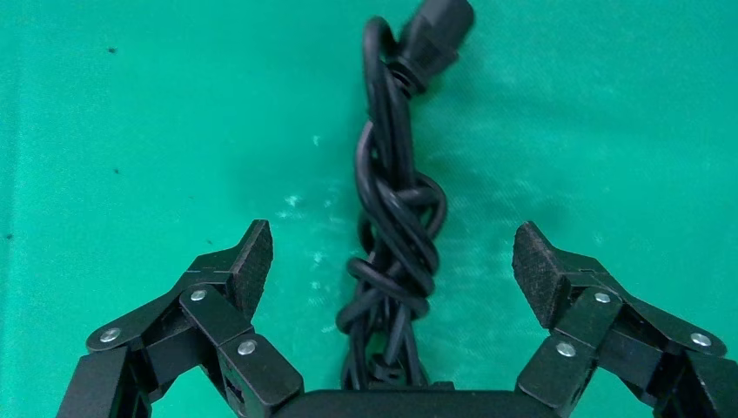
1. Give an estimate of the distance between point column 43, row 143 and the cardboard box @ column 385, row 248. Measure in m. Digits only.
not visible
2. How far from the camera would you say point column 627, row 151 is in m? Digits only.
0.173
3. At which pixel can you see a chunky plug, and how far away, in m?
column 436, row 30, 0.139 metres
